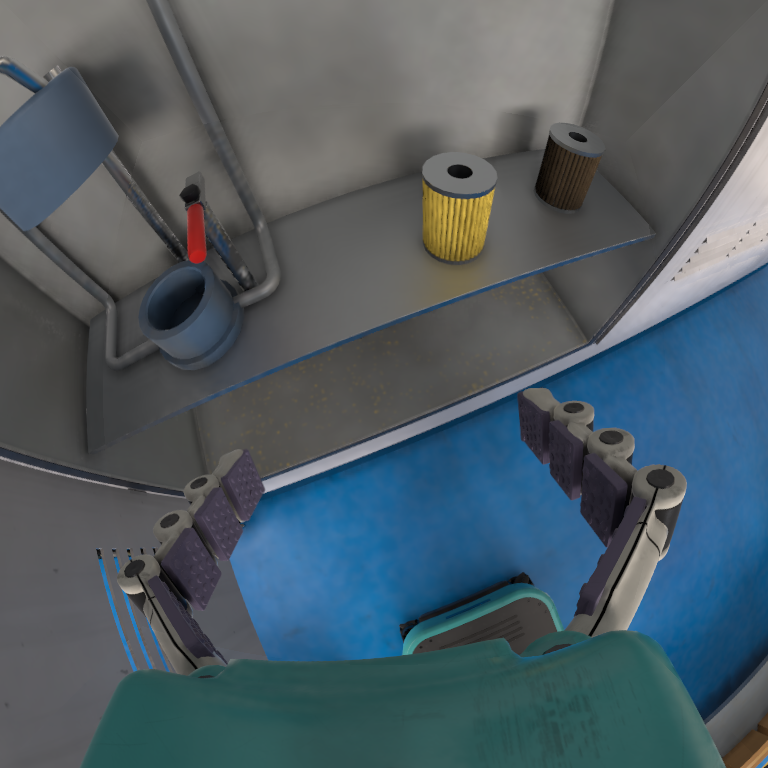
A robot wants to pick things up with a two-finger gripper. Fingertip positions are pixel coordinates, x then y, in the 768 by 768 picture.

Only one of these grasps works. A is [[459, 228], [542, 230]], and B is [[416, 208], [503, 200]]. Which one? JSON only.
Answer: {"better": "B", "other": "slips"}

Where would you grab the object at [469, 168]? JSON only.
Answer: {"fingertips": [[412, 191], [503, 202]]}

